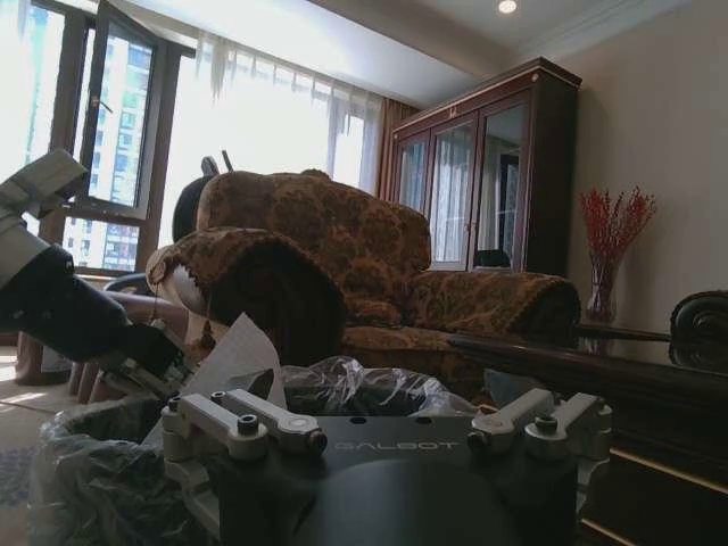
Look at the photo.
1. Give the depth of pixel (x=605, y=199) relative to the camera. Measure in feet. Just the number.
8
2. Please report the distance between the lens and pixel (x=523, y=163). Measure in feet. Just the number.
9
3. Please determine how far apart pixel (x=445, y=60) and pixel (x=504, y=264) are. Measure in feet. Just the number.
5
